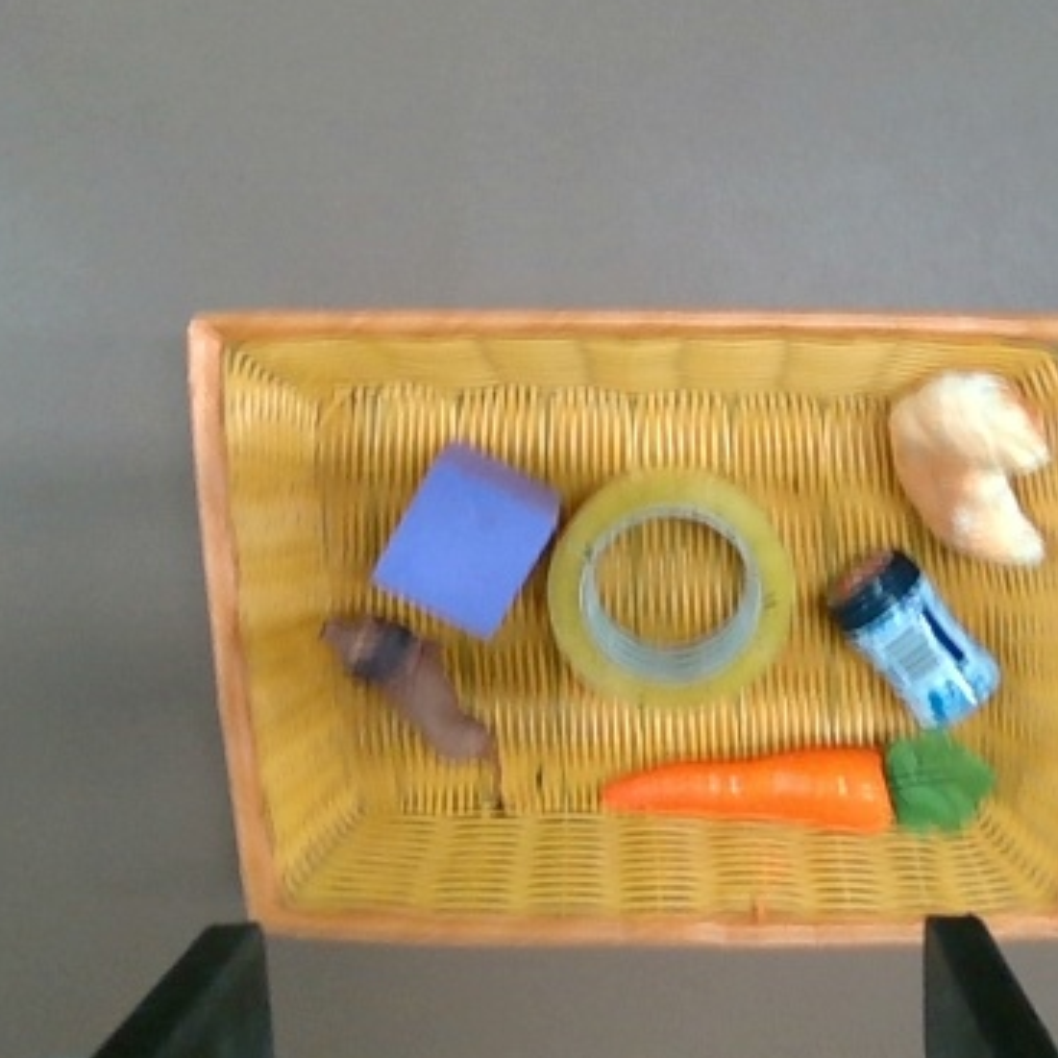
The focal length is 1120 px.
Taking x as the pixel column, increasing rightward, which object would argmax over x return: the carrot at pixel (x=823, y=785) or the purple block at pixel (x=477, y=526)?
the carrot
Which side of the purple block at pixel (x=477, y=526) is the tape at pixel (x=713, y=667) on, left or right?
right
On a crowded shelf, which would be easier to squeeze into a gap, the yellow basket at pixel (x=324, y=410) or the tape at pixel (x=713, y=667)?
the tape
If the purple block at pixel (x=477, y=526) rested centered on top of the yellow basket at pixel (x=324, y=410), would it hide the yellow basket at pixel (x=324, y=410) from a camera looking straight down?
no
